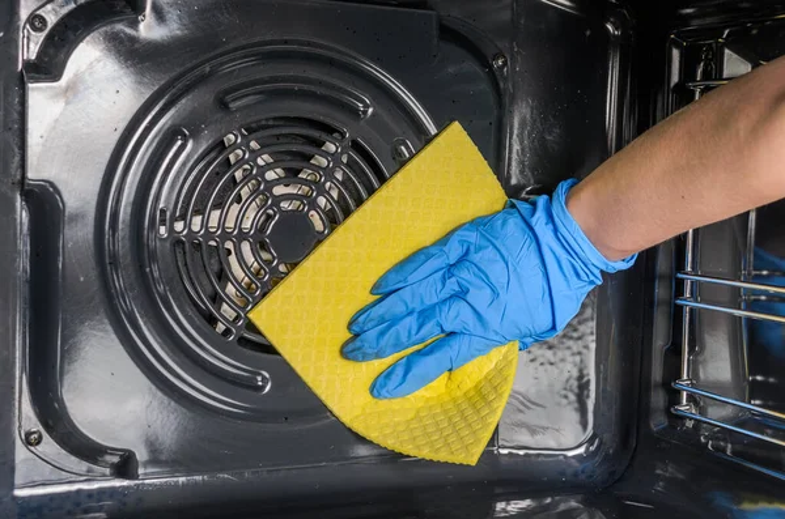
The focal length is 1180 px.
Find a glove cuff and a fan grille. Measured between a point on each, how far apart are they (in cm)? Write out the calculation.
Glove cuff: at (578, 234), depth ≈ 81.2 cm
Fan grille: at (261, 215), depth ≈ 85.3 cm
Offset in the image plane ≈ 22.4 cm
Depth offset = 85.3 - 81.2 = 4.1 cm
Straight-line distance = sqrt(offset in the image plane^2 + depth offset^2) = sqrt(22.4^2 + 4.1^2) = 22.8 cm
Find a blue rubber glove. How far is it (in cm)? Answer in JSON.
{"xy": [479, 293], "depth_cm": 82.4}
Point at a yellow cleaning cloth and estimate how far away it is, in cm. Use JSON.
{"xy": [347, 290], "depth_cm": 82.7}
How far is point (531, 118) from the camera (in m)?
0.934
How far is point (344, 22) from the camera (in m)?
0.872
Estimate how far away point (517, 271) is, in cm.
83.0
